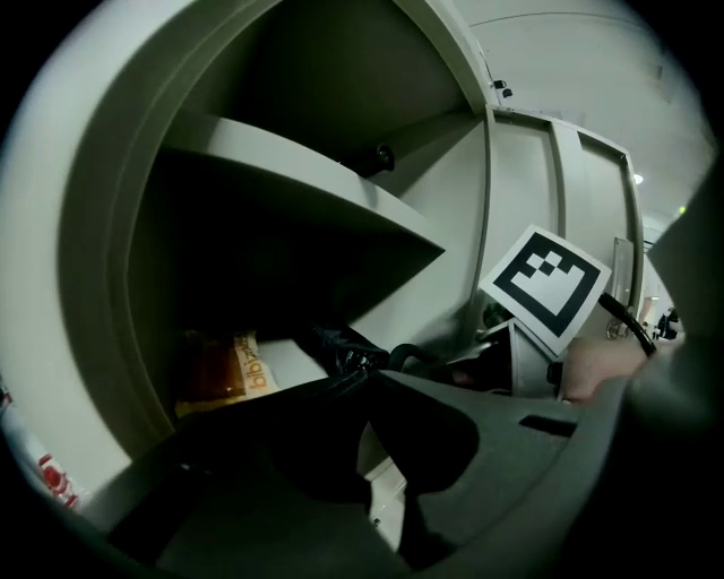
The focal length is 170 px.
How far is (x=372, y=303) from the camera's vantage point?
31.6cm

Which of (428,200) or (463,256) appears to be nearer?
(463,256)

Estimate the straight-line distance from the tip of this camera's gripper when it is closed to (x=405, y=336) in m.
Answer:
0.162

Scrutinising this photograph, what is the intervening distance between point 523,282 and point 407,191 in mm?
248

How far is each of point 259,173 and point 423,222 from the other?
14.9 cm

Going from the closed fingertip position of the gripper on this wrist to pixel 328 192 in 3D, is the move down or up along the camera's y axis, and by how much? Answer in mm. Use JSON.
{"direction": "up", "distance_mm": 109}

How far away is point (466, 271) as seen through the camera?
195 mm

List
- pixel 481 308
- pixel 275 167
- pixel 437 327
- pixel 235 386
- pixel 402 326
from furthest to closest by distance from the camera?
pixel 402 326 > pixel 437 327 > pixel 481 308 > pixel 235 386 > pixel 275 167

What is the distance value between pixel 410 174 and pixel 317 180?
24.9cm

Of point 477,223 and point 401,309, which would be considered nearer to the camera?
point 477,223

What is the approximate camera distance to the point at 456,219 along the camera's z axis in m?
0.205

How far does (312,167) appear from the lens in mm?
79

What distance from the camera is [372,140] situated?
325 millimetres

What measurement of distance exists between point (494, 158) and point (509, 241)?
111 mm

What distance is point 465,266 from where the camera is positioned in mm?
196

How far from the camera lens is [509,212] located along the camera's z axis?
16.2 cm

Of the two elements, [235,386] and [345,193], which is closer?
[345,193]

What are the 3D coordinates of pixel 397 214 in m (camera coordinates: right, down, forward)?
(0.028, -0.061, 0.134)

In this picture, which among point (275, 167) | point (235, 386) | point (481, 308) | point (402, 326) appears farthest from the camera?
point (402, 326)

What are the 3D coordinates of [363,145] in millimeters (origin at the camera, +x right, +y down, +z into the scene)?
(1, -350, 347)

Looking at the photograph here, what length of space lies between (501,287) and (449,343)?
0.474 feet

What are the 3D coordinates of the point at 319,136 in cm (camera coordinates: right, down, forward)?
(-10.7, -37.2, 33.1)

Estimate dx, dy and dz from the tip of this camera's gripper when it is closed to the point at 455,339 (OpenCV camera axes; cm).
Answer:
(11.1, 1.4, 9.1)

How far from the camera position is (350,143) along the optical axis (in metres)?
0.347

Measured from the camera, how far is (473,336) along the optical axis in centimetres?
18.4

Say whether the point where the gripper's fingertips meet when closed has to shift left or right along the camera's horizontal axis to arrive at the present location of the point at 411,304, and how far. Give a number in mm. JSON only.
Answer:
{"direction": "right", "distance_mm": 65}

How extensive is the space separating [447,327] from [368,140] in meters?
0.427
